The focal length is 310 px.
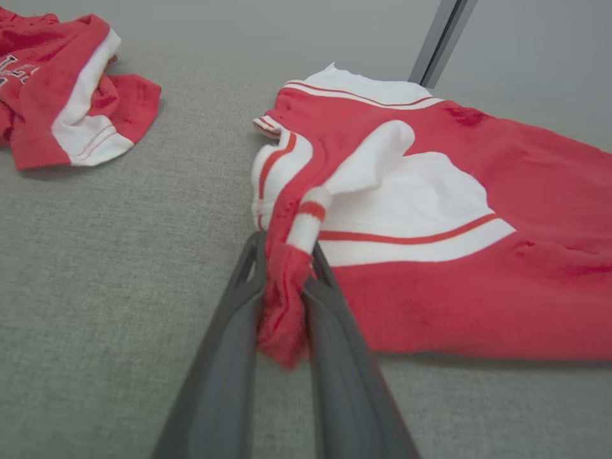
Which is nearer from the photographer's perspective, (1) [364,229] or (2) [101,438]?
(2) [101,438]

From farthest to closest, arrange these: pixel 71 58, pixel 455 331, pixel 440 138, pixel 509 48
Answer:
1. pixel 509 48
2. pixel 440 138
3. pixel 71 58
4. pixel 455 331

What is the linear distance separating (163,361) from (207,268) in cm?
4.5

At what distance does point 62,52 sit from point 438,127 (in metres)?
0.290

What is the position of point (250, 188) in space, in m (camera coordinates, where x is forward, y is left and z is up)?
(0.186, 0.033, 0.024)

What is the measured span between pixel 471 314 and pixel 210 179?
15.2 cm

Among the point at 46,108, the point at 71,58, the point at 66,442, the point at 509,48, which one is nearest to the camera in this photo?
the point at 66,442

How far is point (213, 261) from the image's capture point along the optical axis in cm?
15.1

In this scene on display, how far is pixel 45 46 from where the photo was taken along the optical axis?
20.6 centimetres

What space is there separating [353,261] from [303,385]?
5.5 cm

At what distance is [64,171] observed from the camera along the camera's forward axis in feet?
0.556

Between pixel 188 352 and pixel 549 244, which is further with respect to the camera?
pixel 549 244

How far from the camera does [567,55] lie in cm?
64.4

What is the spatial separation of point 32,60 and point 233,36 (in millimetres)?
482

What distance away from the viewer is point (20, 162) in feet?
0.512

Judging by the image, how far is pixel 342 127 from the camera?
21.4 cm

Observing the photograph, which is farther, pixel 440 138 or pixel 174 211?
pixel 440 138

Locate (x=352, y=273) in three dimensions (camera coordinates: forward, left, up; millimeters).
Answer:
(138, -20, -19)

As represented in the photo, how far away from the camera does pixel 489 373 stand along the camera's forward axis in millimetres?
142

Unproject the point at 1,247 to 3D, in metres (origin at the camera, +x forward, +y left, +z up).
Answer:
(0.135, 0.142, -0.008)

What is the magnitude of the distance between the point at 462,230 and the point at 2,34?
32.7 cm

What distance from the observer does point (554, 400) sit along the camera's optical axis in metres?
0.139

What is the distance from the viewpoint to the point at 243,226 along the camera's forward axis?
0.167m
